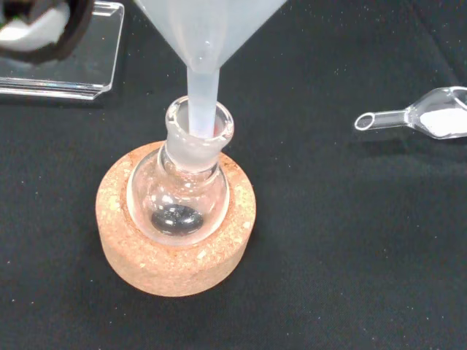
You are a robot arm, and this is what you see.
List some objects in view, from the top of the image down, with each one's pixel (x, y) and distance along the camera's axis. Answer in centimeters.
1. clear plastic tray: [88, 72]; 30.5 cm
2. glass weighing funnel: [441, 113]; 31.5 cm
3. clear glass flask: [178, 194]; 19.8 cm

